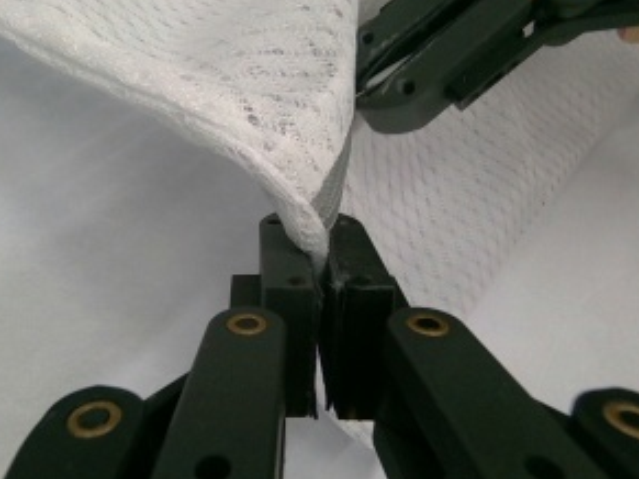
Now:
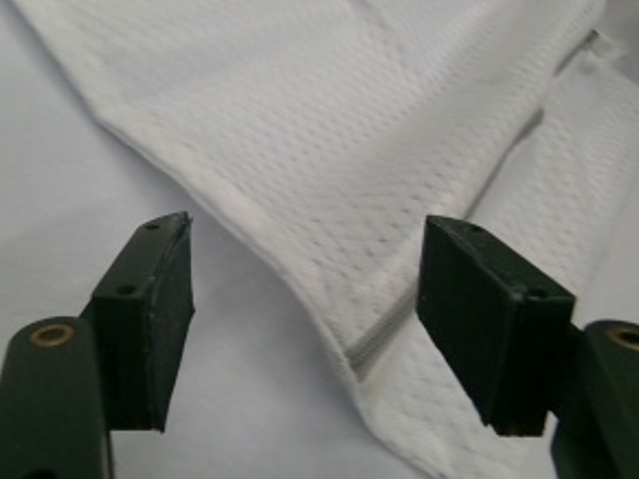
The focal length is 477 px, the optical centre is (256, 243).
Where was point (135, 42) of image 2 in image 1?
out of view
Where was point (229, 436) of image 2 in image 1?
hidden
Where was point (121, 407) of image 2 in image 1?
on the gripper
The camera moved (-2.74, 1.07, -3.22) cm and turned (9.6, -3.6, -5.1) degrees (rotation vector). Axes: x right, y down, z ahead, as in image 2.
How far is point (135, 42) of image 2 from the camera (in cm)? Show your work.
In image 1: out of view, so can't triangulate
Estimated depth ≈ 16.7 cm
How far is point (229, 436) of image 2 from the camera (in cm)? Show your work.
In image 1: hidden, so can't triangulate
Estimated depth ≈ 12.7 cm
